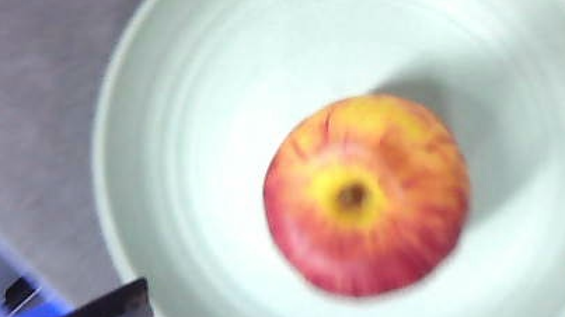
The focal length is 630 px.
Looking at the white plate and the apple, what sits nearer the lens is the apple.
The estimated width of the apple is 67 millimeters.
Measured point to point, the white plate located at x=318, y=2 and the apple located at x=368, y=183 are 89 millimeters apart.
